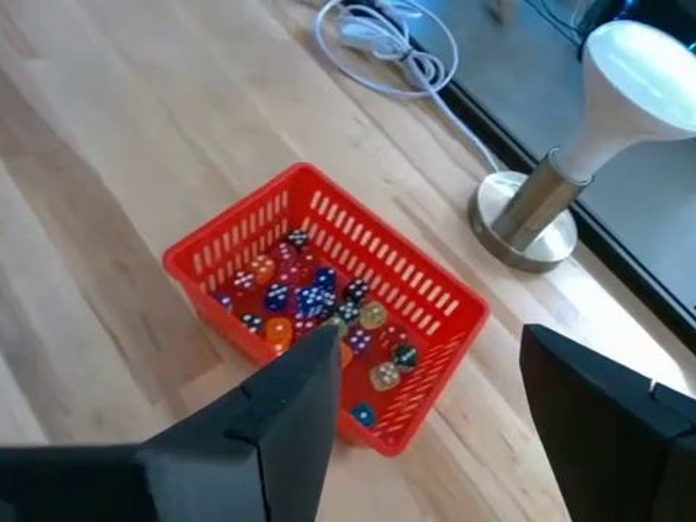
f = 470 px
- For this image, determine the depth of the surface at (296,135). (in mm) No need to be exact.
- That's 398 millimeters.
- Is the separation between the surface at (274,119) and the camera under 300 millimeters?
- no
- The surface at (351,160) is it farther from camera than the surface at (128,177)?
- yes
- What's the distance to the surface at (276,119) from the camera position (mm)? No need to be exact.
- 402 millimeters from the camera.
- what is distance of the surface at (268,161) to the camera
(in mm) No need to be exact.
- It's about 374 millimeters away.
